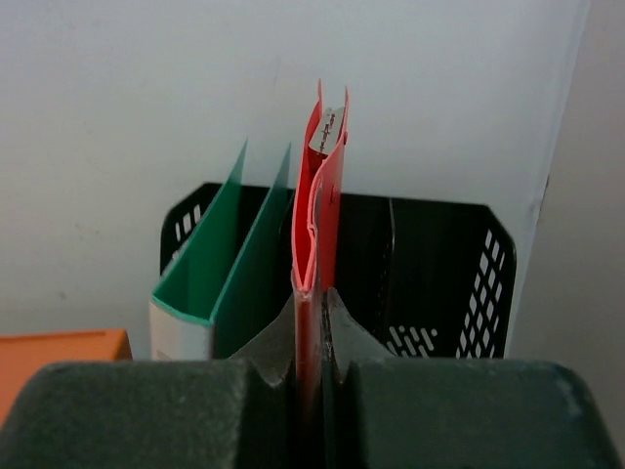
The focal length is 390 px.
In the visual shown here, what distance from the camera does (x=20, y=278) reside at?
401 millimetres

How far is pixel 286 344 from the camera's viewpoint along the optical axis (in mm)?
92

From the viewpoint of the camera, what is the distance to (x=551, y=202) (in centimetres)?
36.5

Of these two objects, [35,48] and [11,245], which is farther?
[11,245]

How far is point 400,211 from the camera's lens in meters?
0.329

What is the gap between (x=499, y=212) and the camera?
38.1 centimetres

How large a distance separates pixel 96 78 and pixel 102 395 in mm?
367

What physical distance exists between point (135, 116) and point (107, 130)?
0.095 feet

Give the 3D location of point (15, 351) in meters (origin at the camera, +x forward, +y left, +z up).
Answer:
(0.312, 0.248, -0.094)

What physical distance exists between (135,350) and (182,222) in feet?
0.771

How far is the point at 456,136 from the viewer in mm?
350

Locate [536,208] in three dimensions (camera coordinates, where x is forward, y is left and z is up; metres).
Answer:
(0.380, -0.219, 0.028)

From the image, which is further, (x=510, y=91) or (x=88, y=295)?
(x=88, y=295)

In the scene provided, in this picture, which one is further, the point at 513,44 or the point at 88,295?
the point at 88,295

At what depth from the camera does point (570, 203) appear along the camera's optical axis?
34.1 cm

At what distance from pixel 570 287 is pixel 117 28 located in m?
0.449

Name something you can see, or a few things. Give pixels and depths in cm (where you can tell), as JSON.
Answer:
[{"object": "black file rack", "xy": [444, 283], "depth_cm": 33.6}, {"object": "red folder", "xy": [318, 195]}]

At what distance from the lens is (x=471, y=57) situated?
0.324 meters
